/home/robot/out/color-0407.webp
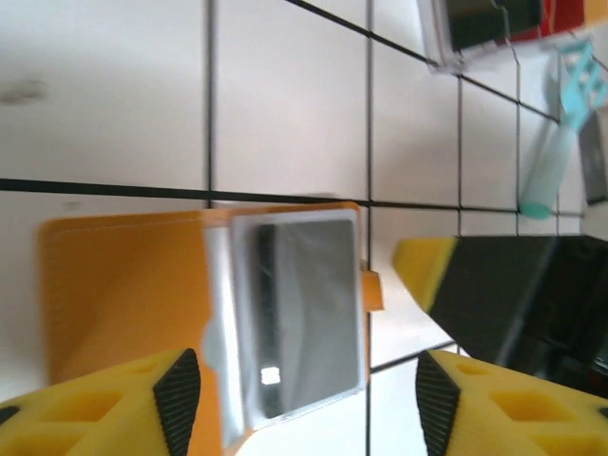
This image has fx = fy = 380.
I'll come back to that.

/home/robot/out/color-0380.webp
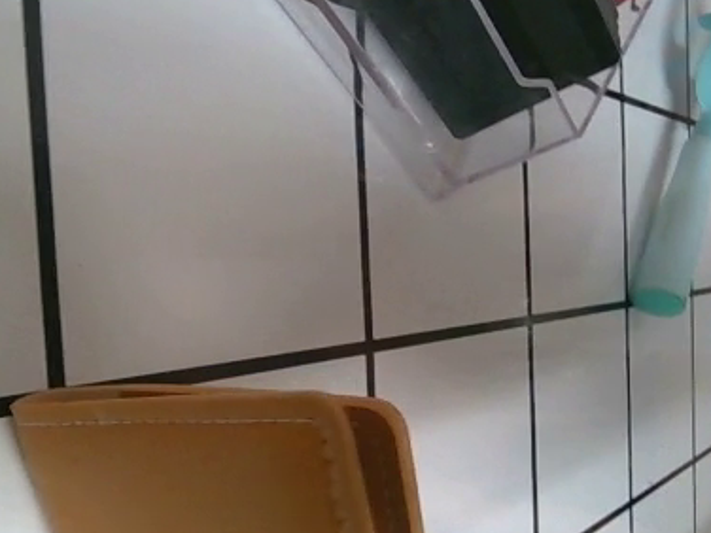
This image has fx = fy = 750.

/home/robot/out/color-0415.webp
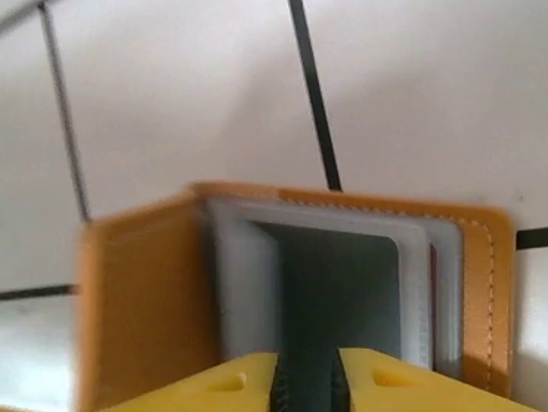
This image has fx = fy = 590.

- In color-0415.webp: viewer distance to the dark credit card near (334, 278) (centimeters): 13.8
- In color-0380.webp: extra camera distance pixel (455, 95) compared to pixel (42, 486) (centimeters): 9.2
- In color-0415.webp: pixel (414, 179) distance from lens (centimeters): 12.8
